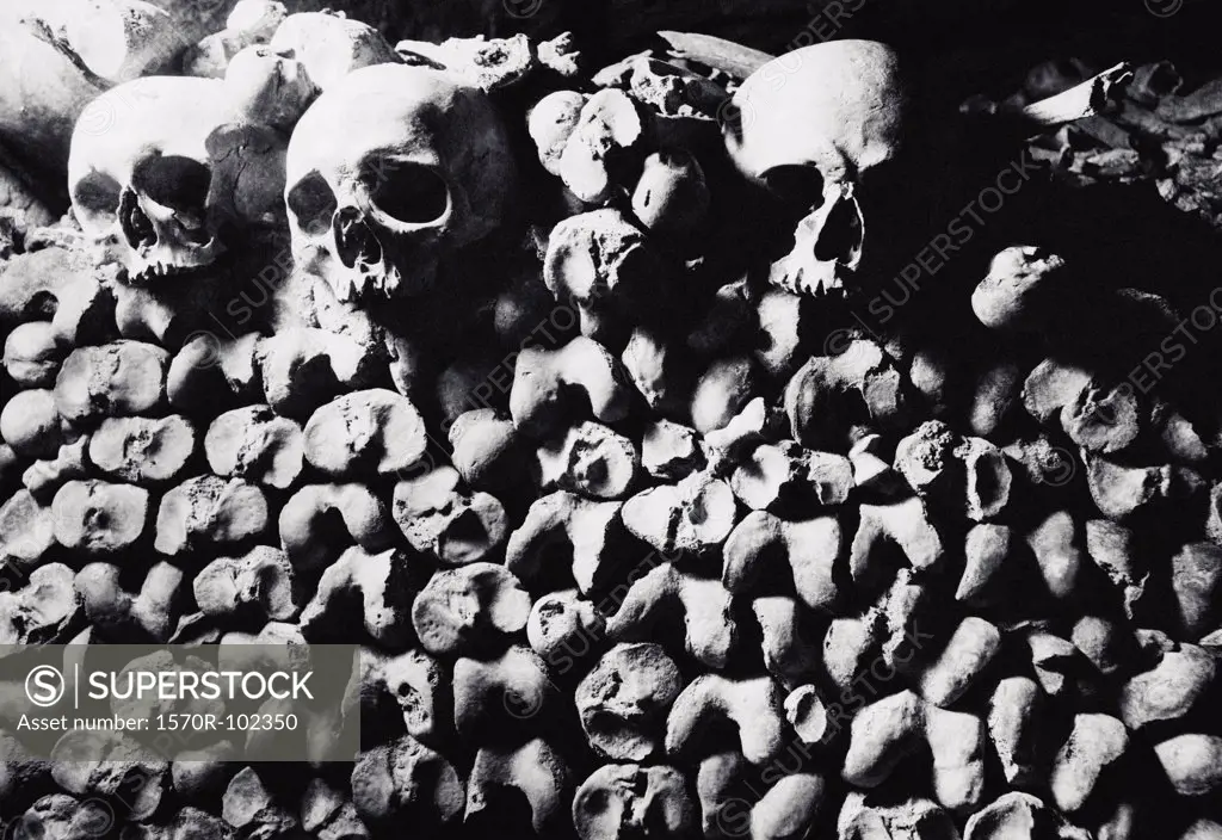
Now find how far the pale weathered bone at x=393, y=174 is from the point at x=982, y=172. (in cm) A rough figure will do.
36 cm
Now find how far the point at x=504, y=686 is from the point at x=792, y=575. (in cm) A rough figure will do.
20 cm
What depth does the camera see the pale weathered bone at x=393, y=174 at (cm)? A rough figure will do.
104 cm
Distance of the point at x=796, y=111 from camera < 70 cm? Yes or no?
no
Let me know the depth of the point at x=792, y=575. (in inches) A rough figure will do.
39 in
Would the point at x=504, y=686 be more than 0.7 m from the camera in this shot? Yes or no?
yes
